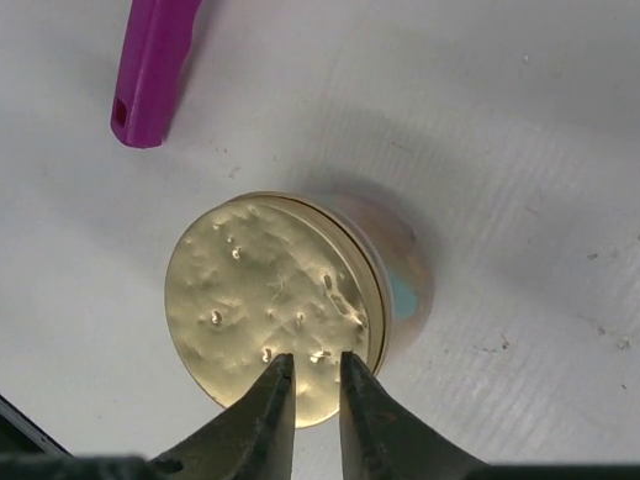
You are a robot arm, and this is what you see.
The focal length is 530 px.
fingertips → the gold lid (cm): 4.0
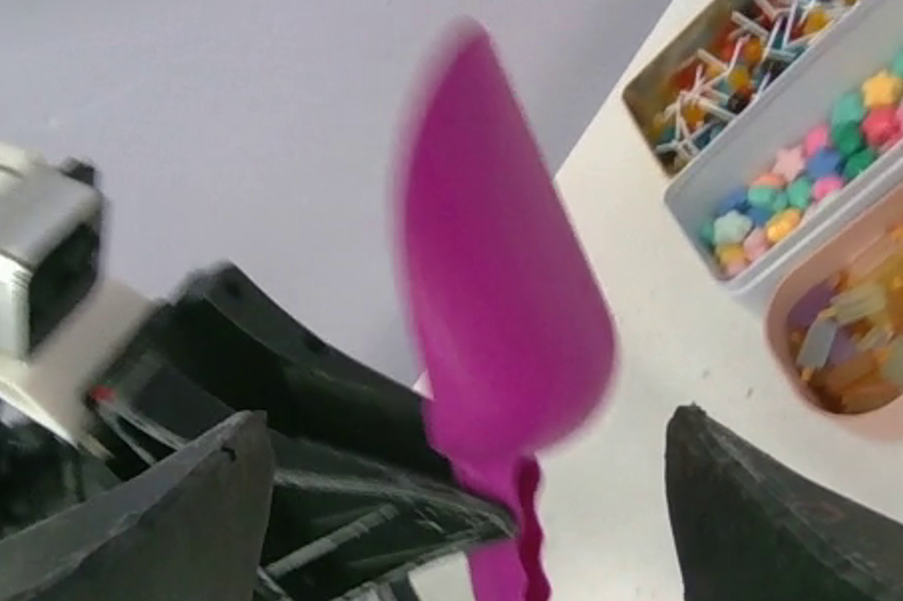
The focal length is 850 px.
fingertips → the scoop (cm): 5.1
